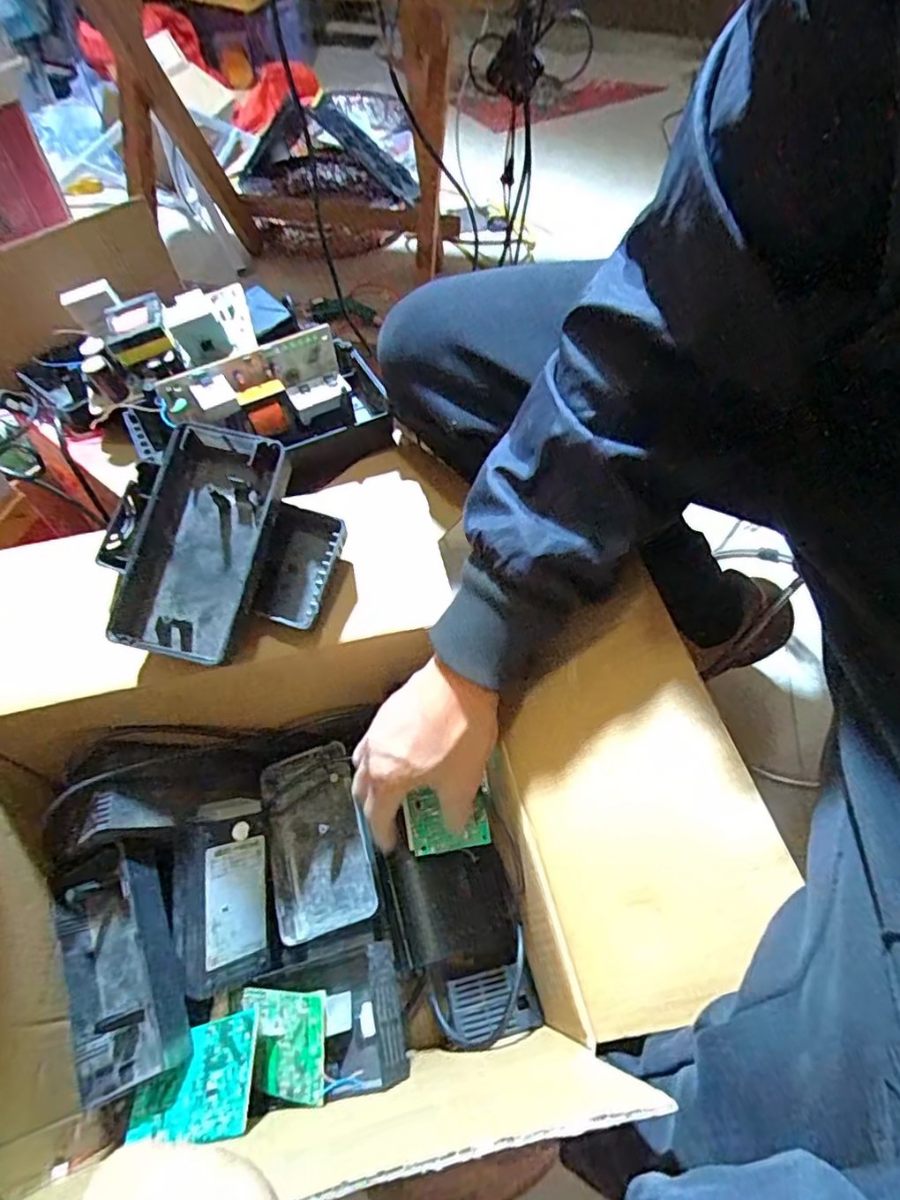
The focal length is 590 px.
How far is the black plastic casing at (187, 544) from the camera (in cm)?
42.6
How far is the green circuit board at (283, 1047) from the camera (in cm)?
42.9
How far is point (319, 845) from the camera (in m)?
0.503
